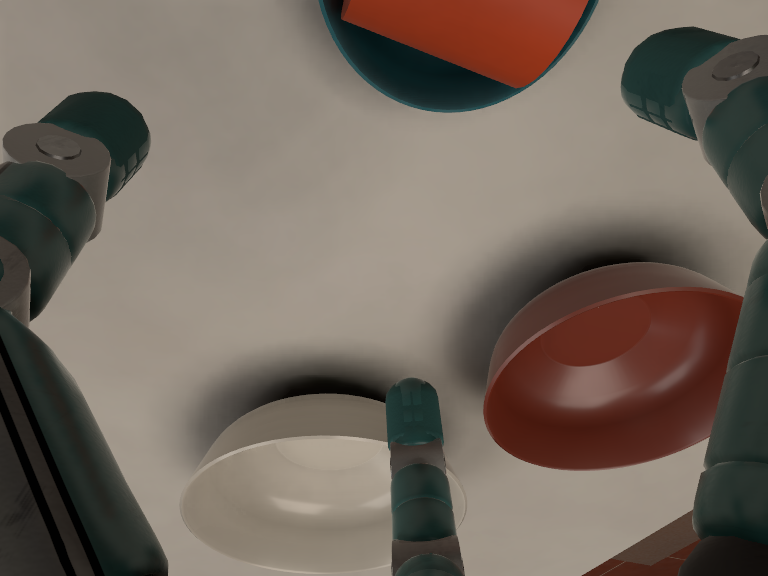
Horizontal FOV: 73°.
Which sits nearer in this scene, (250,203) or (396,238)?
(250,203)

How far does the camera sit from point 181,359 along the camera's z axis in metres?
0.425

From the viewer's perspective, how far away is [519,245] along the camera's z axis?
363mm

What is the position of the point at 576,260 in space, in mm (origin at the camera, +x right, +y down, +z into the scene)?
(138, -20, 374)

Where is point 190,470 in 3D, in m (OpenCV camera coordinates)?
(-0.199, 0.187, 0.535)

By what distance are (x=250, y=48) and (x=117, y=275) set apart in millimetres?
190

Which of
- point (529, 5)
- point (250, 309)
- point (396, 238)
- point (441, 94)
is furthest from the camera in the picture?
point (250, 309)

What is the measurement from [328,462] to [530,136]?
0.368 meters

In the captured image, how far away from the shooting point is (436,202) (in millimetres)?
338

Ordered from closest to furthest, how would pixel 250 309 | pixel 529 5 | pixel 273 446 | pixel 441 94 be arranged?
pixel 529 5, pixel 441 94, pixel 250 309, pixel 273 446

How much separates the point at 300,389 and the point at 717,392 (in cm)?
33.4

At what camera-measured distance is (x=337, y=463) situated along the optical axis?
0.524m

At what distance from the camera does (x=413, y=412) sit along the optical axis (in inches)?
6.56

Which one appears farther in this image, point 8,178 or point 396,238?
point 396,238

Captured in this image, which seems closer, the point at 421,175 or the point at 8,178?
the point at 8,178

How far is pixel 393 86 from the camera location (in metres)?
0.241

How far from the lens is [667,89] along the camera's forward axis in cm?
9.7

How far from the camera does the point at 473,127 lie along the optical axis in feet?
1.003

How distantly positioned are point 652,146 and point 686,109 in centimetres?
25.5

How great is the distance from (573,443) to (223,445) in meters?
0.284

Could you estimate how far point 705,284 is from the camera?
0.308 meters

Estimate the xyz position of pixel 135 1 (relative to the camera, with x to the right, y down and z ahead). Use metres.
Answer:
(-0.122, -0.141, 0.256)

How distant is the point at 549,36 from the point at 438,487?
16.5 cm
